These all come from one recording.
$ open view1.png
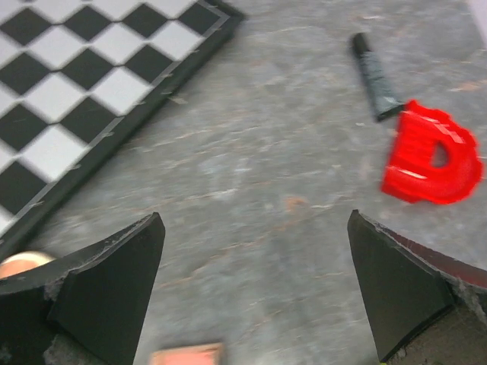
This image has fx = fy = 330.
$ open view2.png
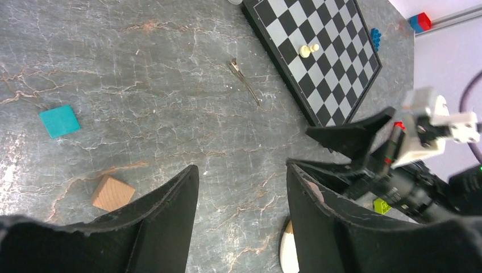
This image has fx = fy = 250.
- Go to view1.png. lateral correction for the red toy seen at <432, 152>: Right: 15.5 cm.
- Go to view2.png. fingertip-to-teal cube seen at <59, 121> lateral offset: Left: 16.8 cm.
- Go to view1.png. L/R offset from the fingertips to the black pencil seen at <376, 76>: Right: 11.6 cm.
